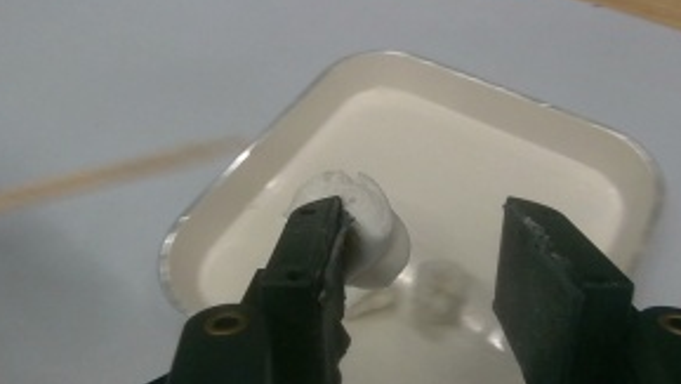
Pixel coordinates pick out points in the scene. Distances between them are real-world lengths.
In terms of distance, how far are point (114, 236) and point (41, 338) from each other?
4.7 cm

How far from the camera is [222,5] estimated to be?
0.315 metres

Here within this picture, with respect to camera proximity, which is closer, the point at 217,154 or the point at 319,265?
the point at 319,265

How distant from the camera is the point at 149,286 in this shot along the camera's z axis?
0.678 ft

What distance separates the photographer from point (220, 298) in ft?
0.649

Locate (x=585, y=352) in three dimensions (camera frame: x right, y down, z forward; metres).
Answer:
(0.035, 0.023, 0.071)

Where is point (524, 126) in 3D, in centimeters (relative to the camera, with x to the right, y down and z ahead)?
(8.0, -2.9, 21.9)

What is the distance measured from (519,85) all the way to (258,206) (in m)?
0.137

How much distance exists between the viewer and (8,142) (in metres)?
0.267

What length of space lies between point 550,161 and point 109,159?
20.3 cm

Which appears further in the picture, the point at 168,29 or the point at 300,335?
the point at 168,29

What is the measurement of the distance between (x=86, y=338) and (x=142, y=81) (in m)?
0.143

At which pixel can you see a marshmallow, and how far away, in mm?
[364,224], 123 mm

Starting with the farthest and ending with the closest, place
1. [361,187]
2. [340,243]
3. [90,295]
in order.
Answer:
[90,295], [361,187], [340,243]

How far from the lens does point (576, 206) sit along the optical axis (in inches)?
7.88

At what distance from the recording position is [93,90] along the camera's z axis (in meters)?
0.283

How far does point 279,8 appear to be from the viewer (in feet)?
1.009

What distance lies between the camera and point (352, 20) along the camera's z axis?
0.292 meters
